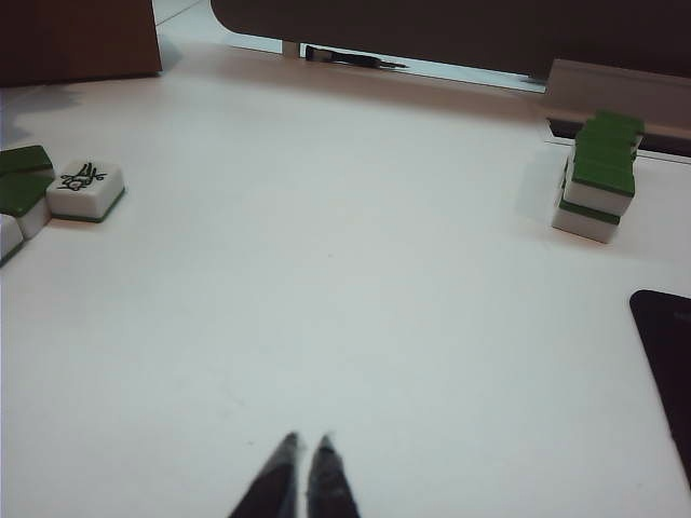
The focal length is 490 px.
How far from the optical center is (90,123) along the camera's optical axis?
439 mm

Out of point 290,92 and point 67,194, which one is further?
point 290,92

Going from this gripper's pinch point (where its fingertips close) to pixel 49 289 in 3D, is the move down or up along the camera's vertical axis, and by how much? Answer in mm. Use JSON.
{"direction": "up", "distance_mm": 21}

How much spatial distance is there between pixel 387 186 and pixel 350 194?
0.036 metres

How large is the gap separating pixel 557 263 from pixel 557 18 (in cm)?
36.4

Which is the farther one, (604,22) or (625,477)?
(604,22)

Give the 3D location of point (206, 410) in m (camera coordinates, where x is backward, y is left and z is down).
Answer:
(-0.228, 0.069, 0.070)

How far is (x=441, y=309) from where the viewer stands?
29.8cm

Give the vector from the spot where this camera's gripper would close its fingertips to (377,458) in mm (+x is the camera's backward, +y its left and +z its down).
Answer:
(-123, -19, 50)

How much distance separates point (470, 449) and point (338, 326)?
0.311 feet

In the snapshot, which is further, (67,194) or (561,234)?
(561,234)

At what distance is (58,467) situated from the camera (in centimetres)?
20.0

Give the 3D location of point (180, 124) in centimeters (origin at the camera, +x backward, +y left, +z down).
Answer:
(-45.8, 16.2, -12.6)

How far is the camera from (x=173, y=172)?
0.390 meters

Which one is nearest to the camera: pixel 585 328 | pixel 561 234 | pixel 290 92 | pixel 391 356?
pixel 391 356

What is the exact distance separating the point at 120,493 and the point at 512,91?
0.608 metres

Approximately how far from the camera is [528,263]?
34.4cm

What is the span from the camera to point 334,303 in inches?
11.48

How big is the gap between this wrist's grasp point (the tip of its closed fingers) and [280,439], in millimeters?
134

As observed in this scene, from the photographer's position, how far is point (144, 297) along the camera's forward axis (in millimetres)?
280

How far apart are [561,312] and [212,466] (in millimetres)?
221

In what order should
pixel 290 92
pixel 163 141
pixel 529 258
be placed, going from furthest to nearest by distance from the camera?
pixel 290 92, pixel 163 141, pixel 529 258

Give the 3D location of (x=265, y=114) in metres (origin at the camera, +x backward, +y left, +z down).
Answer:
(-0.496, 0.091, -0.147)

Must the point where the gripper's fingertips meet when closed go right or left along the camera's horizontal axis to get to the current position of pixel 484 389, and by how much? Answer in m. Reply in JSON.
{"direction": "right", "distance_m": 0.076}

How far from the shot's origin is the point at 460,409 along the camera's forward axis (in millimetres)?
242

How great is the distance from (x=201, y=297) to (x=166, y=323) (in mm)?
25

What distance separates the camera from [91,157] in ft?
1.295
